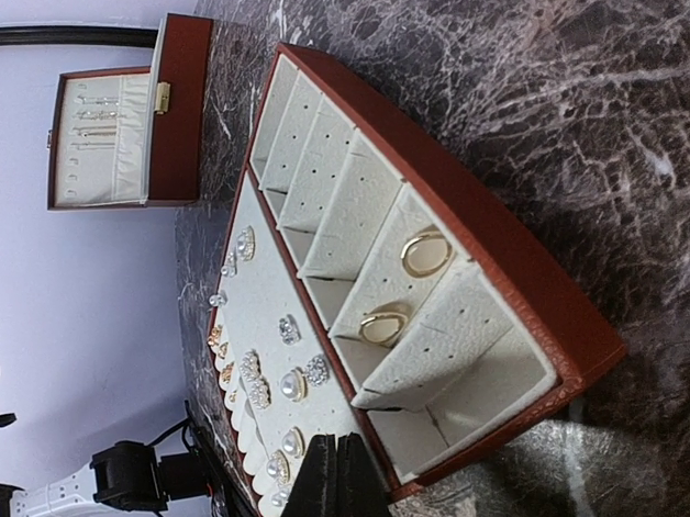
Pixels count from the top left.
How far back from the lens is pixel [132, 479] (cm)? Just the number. 34.0
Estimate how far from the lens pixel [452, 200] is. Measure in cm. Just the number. 7.0
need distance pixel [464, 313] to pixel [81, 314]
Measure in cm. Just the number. 67.0
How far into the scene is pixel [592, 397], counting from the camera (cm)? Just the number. 6.3
